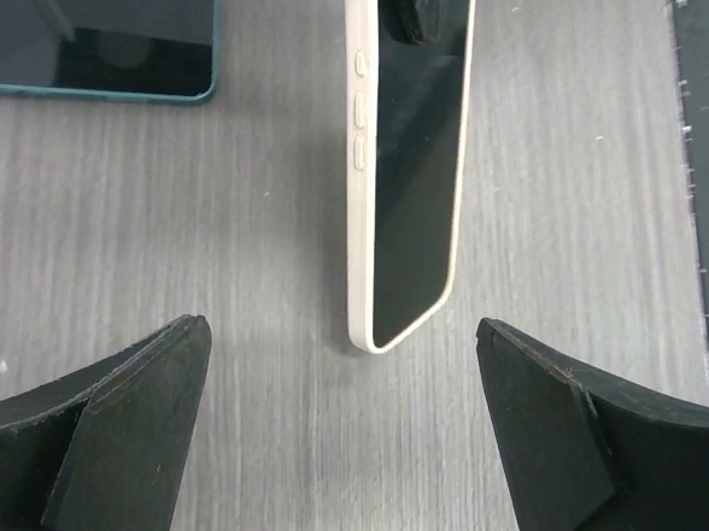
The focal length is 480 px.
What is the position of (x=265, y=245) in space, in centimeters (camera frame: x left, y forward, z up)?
(4.5, 23.9, 1.0)

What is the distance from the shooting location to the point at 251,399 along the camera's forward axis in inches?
8.88

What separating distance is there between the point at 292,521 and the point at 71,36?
262mm

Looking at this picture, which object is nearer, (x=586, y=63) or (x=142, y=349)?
(x=142, y=349)

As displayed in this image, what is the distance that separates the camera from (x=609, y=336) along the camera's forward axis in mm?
259

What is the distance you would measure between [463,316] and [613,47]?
0.646 ft

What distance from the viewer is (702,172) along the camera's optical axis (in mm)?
287

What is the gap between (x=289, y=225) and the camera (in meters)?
0.243

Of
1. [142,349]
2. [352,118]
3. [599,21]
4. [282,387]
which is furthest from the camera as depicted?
[599,21]

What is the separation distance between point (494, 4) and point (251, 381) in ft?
0.848

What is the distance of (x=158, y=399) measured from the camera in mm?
109

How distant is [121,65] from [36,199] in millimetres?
78

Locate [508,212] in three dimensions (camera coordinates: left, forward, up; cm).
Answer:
(-8.5, 26.3, 2.9)

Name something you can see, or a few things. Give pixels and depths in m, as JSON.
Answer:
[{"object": "phone", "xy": [408, 163], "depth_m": 0.174}]

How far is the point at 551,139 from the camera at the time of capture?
27.5 cm

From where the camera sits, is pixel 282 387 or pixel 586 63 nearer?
pixel 282 387

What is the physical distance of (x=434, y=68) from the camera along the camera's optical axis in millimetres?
173

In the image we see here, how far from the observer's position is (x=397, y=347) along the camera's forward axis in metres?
0.241
